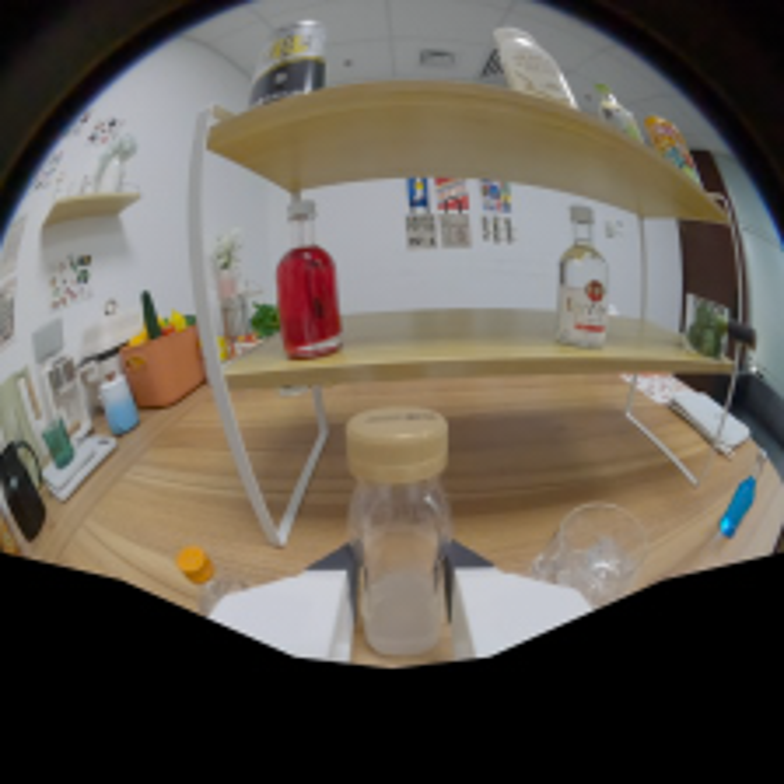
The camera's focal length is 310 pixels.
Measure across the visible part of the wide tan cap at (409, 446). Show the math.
True size ~ 3.1 cm
Edge pixels: (348, 446), (446, 446)
Apparent size = 446 - 348 = 98 px
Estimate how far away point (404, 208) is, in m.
1.686
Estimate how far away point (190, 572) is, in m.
0.101
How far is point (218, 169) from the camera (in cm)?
104.2
